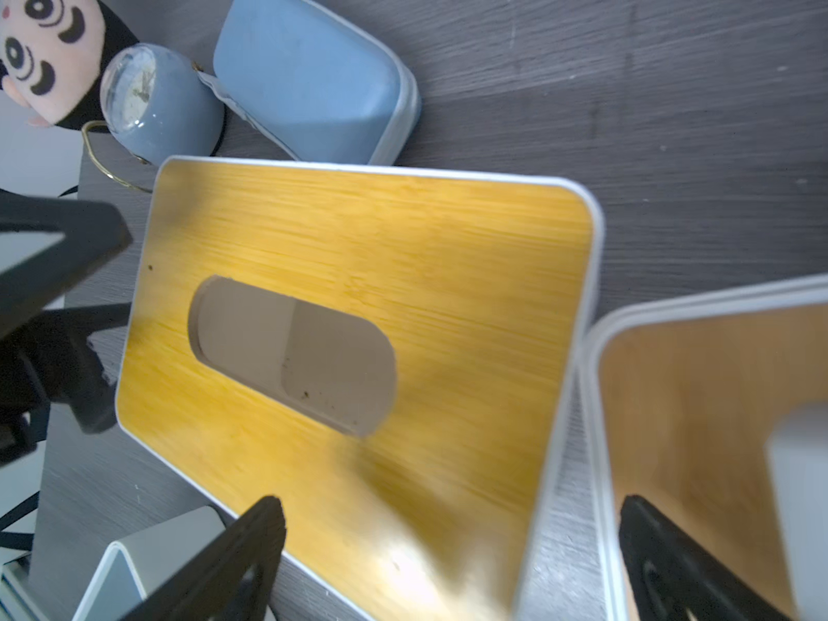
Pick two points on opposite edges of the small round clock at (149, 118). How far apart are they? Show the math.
Physical size: about 8.3 cm
Endpoints: (122, 146), (198, 70)
Apparent size = sqrt((198 - 122)^2 + (146 - 70)^2) = 107 px
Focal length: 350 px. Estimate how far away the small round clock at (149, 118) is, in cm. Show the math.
Depth = focal length * physical size / apparent size = 350 * 8.3 / 107 = 27.1 cm
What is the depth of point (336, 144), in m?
0.202
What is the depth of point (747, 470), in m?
0.096
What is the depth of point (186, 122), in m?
0.278
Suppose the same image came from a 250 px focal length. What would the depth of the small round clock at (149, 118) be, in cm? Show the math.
Depth = focal length * physical size / apparent size = 250 * 8.3 / 107 = 19.4 cm
